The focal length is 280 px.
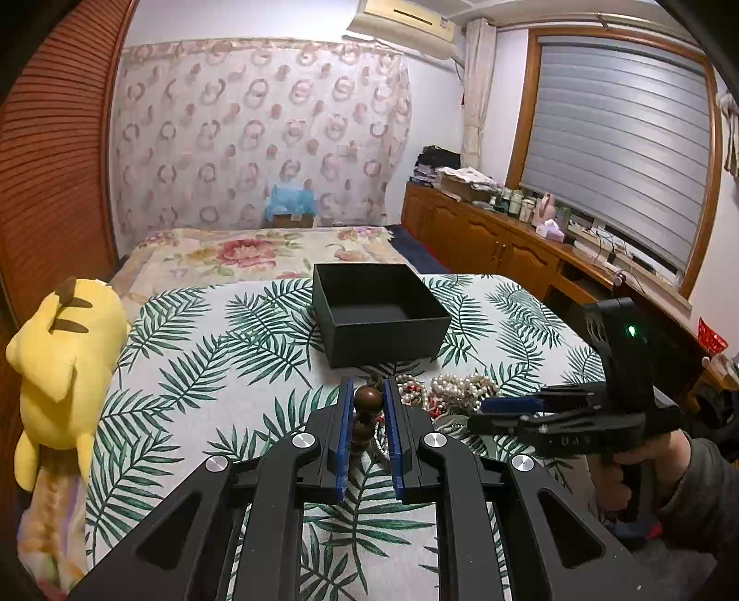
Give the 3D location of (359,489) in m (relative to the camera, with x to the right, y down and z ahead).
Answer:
(-0.007, 0.130, 0.184)

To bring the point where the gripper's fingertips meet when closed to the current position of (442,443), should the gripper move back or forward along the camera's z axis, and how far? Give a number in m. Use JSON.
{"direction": "back", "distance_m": 0.056}

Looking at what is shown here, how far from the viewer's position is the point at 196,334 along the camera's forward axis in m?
0.29

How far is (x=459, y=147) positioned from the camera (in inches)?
84.37

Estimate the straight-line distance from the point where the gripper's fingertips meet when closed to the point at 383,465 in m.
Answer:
0.11

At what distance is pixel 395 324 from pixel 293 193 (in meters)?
2.01

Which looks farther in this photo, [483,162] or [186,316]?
[483,162]

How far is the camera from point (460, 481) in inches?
2.37

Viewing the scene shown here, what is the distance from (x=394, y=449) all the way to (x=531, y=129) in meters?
2.35

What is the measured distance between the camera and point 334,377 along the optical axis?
0.28 m

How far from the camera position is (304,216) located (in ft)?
6.30

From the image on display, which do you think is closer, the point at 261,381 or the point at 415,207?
the point at 261,381

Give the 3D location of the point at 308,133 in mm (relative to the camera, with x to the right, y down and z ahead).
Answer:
(-450, -1343, 1764)

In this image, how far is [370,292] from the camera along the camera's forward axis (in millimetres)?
387

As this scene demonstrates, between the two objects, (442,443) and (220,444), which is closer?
(442,443)

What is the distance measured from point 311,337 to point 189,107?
6.826ft

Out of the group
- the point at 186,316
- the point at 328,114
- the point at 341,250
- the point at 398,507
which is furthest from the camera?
the point at 328,114

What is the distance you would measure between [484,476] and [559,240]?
1694 mm

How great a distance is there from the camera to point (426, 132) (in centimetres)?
204.9

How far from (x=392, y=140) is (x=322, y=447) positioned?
7.864ft

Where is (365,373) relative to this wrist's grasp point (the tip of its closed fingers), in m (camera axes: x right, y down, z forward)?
(-0.004, 0.025, 0.156)

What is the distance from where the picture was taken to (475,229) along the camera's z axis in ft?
5.53

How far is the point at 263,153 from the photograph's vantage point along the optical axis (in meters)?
1.72

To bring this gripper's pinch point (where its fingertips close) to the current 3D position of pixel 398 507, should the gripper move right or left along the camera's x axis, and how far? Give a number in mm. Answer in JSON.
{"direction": "right", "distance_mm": 22}

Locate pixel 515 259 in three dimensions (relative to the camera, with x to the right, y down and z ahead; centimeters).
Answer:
(82.3, -31.4, 143.1)

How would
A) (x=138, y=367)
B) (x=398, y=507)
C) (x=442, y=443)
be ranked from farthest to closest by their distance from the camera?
(x=138, y=367) → (x=398, y=507) → (x=442, y=443)

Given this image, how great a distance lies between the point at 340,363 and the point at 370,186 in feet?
7.10
